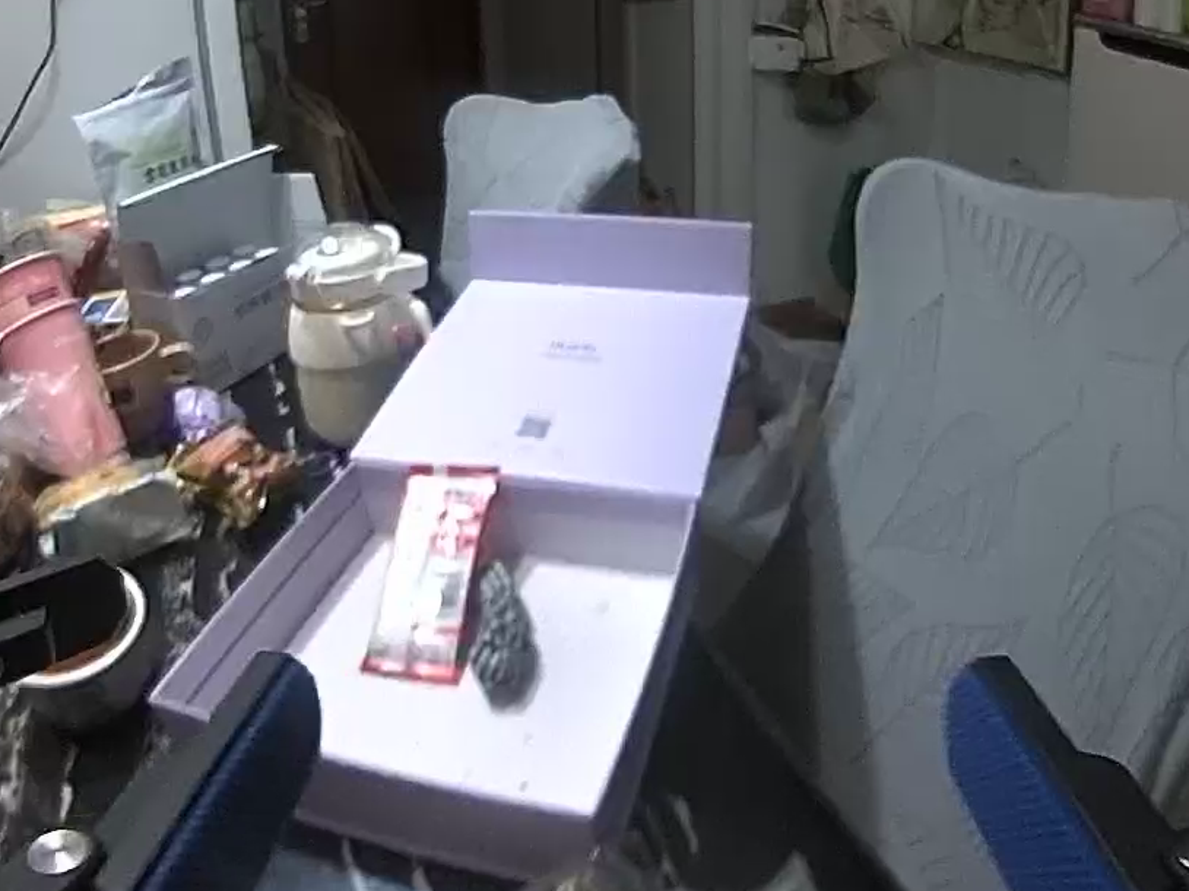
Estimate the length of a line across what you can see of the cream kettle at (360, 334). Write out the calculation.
Real span ≈ 10.5 cm
Opposite edges: (288, 336), (428, 333)
Apparent span = √((428 - 288)² + (336 - 333)²) = 140 px
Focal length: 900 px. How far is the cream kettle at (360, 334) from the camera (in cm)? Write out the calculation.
Distance from the camera = focal length × real span / apparent span = 900 × 10.5 / 140 = 67.5 cm
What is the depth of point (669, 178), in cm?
240.2
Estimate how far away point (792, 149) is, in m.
2.19
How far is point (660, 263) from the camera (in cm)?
67.4
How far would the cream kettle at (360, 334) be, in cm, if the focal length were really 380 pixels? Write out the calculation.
Distance from the camera = focal length × real span / apparent span = 380 × 10.5 / 140 = 28.5 cm
